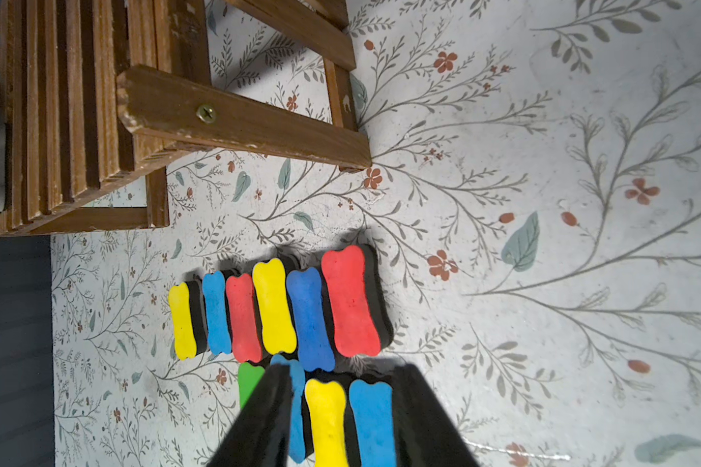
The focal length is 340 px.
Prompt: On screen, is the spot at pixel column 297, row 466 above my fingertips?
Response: No

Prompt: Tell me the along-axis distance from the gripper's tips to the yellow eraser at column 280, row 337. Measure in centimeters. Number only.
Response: 13.6

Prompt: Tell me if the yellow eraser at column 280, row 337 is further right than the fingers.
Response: No

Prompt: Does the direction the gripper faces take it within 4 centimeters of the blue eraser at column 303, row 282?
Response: No

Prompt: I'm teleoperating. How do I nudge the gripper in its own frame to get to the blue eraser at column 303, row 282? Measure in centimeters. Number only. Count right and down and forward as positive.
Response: (-3.3, 9.4, 14.5)

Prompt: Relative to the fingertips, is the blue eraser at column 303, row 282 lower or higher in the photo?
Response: Higher

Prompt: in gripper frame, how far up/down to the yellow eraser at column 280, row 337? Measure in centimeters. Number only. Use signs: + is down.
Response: 14.0

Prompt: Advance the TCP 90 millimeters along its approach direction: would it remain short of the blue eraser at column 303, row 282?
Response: Yes

